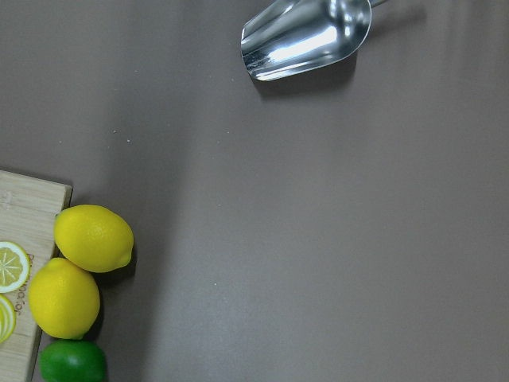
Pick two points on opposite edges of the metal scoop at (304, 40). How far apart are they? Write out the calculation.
Actual size: about 13.7 cm
Opposite edges: (241, 40), (363, 40)
Size in the image = 363 - 241 = 122 px
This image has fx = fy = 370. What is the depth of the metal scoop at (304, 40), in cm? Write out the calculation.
Depth = focal length * actual size / size in the image = 370 * 13.7 / 122 = 41.5 cm
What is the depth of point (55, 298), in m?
0.376
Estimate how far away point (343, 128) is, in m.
0.443
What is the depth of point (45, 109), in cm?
43.6
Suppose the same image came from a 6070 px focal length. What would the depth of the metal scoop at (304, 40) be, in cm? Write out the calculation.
Depth = focal length * actual size / size in the image = 6070 * 13.7 / 122 = 681.6 cm
